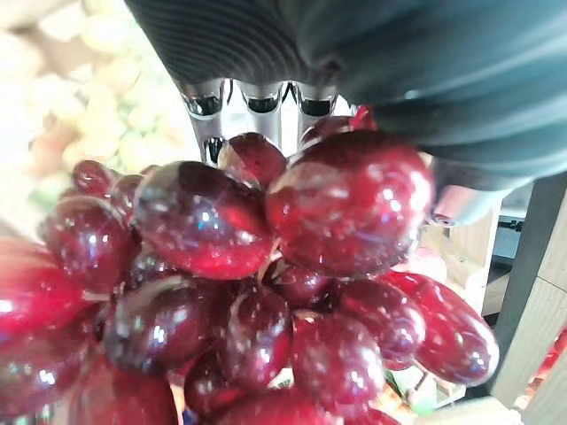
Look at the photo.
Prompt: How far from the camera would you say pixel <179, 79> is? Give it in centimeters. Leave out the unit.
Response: 8.7

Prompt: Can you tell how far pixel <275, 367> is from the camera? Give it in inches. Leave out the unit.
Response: 2.5

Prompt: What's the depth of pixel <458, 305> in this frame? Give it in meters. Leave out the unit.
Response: 0.077

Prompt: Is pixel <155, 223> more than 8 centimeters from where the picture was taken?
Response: no

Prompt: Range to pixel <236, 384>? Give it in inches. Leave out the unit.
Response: 2.6

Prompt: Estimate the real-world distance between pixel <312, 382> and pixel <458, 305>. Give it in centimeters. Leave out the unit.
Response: 4.6

